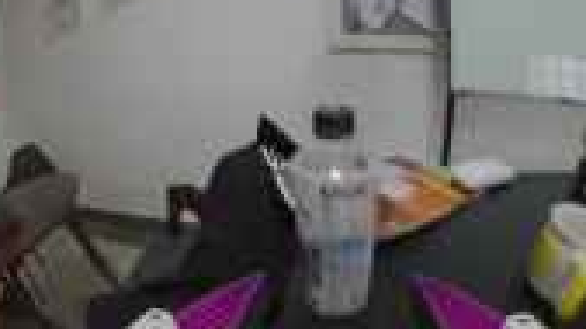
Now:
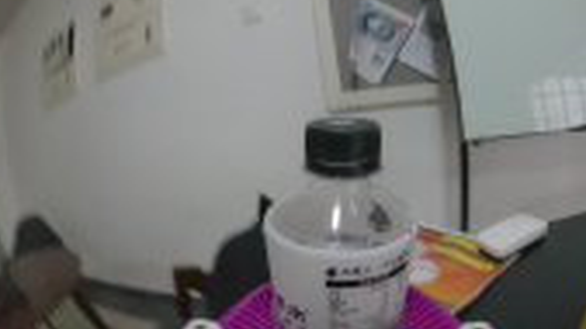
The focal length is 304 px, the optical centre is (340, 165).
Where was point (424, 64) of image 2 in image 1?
[424, 17]
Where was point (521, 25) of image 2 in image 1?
out of view
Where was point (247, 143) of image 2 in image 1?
[247, 74]
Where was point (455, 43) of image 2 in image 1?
[454, 3]
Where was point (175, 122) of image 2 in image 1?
[178, 51]
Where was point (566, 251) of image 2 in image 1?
[529, 197]
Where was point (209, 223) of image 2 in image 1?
[203, 149]
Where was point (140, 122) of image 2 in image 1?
[143, 51]
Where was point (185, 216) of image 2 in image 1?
[180, 142]
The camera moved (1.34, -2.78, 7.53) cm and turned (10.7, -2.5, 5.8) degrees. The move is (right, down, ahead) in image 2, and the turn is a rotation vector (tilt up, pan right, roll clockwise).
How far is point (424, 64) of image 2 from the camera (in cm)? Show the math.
Same point in image 1: (424, 17)
Lens distortion: too large to triangulate
Estimated depth ≈ 107.8 cm
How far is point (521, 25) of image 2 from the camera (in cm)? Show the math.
Same point in image 1: out of view, so can't triangulate
Estimated depth ≈ 65.8 cm
